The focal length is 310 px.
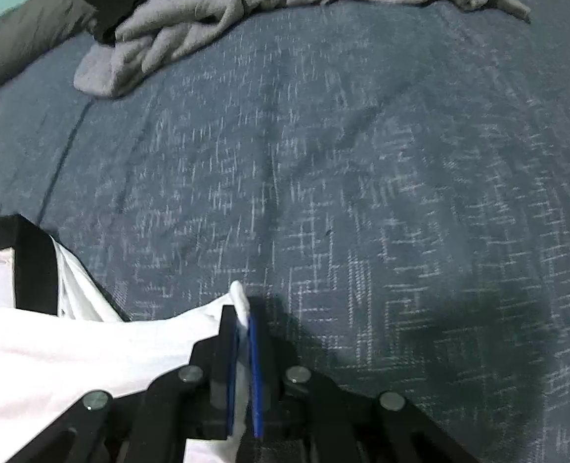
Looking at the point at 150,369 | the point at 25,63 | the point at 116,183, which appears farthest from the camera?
the point at 25,63

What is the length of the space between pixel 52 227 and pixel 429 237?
0.868 ft

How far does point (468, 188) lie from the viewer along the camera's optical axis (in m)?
0.140

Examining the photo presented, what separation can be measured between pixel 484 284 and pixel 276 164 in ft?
0.423

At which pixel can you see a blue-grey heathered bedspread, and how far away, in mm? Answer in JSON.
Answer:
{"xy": [341, 170], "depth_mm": 162}

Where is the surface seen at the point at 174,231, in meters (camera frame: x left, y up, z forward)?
(0.063, 0.000, 0.166)

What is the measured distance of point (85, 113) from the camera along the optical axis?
271 millimetres

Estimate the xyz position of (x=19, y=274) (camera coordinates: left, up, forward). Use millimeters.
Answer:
(175, -28, 144)

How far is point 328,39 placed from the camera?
0.231 meters

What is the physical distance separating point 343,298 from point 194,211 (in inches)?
3.80

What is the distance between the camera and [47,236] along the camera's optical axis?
0.174 meters

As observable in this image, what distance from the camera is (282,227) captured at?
0.504 ft

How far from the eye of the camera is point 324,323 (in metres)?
0.127

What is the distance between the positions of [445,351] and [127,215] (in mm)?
196

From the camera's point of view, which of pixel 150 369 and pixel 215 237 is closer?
pixel 150 369

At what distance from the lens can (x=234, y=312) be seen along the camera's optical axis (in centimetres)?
11.4

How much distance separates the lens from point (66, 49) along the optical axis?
1.486 feet

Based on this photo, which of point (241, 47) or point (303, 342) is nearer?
point (303, 342)

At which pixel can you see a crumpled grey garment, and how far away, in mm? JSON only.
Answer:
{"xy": [223, 7], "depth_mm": 263}
